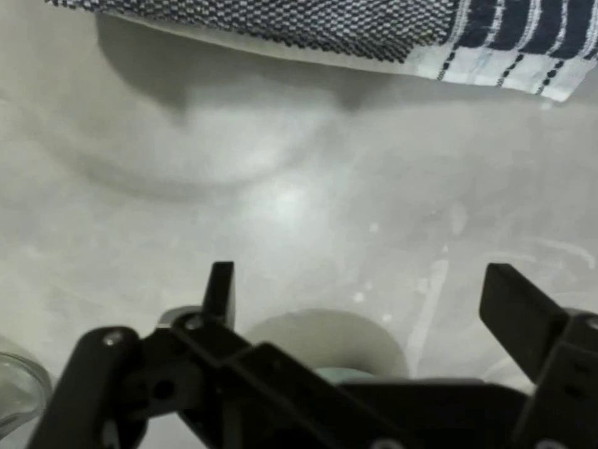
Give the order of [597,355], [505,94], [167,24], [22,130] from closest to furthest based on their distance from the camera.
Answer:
[597,355], [167,24], [22,130], [505,94]

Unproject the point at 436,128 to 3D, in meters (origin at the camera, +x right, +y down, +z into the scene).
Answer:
(0.084, -0.059, 0.285)

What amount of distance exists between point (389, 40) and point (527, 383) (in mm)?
297

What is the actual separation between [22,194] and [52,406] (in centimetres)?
22.1

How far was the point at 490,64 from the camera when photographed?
26.5 cm

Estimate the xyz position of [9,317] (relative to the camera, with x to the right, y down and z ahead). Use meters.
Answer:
(-0.189, 0.060, 0.290)

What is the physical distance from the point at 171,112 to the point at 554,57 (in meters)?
0.212

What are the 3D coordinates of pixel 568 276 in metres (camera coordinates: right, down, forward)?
(0.194, 0.038, 0.340)

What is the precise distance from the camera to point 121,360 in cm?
9.7

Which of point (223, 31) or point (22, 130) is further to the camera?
point (22, 130)

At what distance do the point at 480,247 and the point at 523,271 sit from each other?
4.1 centimetres

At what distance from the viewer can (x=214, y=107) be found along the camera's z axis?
10.29 inches

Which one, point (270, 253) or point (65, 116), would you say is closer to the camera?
point (65, 116)

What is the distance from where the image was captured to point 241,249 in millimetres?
295

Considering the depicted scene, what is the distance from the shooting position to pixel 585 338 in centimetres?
11.1

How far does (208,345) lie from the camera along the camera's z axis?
105mm

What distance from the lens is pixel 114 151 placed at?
26.2cm

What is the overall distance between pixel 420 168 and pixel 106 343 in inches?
9.21

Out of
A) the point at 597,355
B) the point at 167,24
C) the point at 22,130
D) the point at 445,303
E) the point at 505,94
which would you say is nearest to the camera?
the point at 597,355

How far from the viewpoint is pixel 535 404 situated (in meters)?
0.080

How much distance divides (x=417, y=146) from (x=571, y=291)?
17.0 cm

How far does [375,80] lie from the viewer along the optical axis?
268 millimetres
